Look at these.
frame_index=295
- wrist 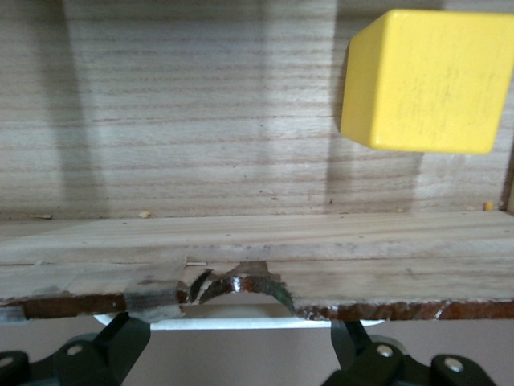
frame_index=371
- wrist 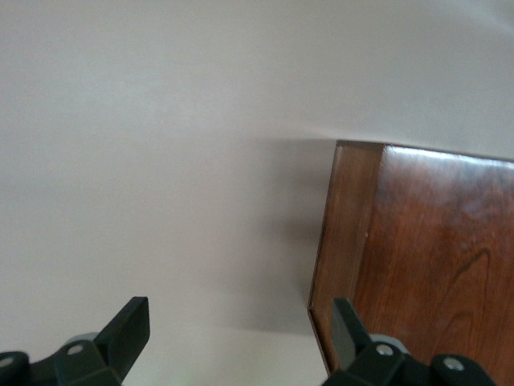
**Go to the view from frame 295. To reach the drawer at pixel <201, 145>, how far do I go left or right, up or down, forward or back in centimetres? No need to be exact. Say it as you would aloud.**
Left: two centimetres, up: nine centimetres, forward: two centimetres

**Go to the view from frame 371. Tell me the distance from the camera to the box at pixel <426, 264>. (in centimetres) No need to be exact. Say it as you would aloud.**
Forty centimetres

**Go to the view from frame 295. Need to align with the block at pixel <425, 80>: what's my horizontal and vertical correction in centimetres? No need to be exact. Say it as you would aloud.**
Right: eight centimetres, up: eleven centimetres

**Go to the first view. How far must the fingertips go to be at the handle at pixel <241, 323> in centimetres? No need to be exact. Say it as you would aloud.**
Five centimetres

